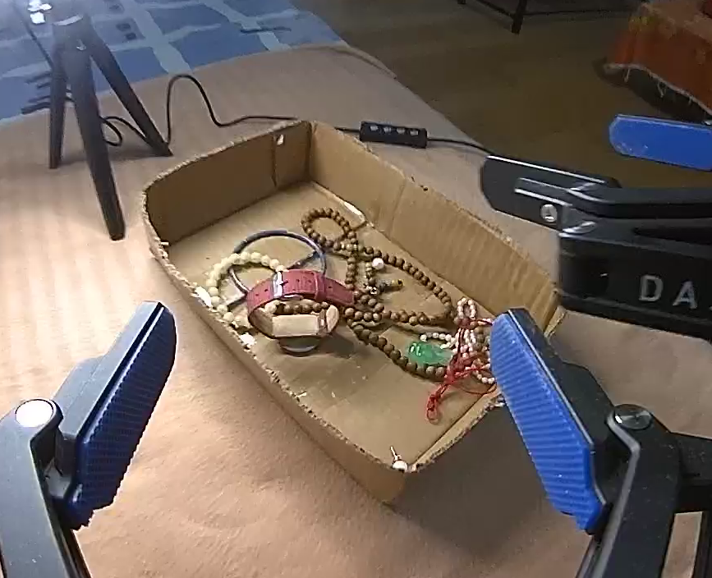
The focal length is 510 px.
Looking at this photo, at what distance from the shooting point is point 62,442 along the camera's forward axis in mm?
74

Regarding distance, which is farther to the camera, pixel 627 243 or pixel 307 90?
pixel 307 90

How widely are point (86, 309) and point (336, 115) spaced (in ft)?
1.103

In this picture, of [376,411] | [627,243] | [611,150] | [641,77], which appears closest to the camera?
[627,243]

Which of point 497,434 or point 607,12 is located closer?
point 497,434

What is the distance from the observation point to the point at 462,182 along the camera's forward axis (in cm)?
46.9

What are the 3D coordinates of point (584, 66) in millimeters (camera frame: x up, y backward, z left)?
(734, -1510, -814)

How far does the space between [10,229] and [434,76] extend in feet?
4.016

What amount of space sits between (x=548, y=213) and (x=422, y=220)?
0.243 m

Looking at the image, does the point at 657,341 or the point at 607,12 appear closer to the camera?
the point at 657,341

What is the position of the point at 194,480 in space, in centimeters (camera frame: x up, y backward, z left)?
(-11.4, -26.7, 8.9)

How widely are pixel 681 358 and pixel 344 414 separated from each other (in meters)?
0.281

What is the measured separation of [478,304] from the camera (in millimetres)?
363

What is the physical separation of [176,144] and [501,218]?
32.2 cm

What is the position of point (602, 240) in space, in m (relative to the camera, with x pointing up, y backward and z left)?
(0.008, -0.093, -0.050)

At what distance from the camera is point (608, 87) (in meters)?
1.426

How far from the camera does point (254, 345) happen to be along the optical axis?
0.330 m

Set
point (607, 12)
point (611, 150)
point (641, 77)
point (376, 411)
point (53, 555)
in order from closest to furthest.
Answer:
point (53, 555) < point (376, 411) < point (611, 150) < point (641, 77) < point (607, 12)

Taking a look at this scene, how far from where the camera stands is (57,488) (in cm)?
6.8

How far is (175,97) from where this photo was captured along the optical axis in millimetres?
521

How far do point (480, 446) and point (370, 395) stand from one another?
0.077m

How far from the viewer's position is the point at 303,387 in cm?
31.1

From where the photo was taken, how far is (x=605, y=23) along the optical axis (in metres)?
1.880
